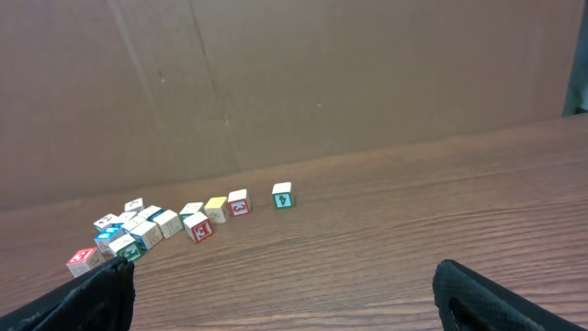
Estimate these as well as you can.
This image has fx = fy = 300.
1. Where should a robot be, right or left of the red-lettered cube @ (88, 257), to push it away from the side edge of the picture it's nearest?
left
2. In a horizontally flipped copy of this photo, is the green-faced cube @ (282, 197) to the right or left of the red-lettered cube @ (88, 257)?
left
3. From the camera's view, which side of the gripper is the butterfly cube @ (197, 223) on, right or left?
left
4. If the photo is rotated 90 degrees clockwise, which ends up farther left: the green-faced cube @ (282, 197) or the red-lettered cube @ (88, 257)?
the red-lettered cube
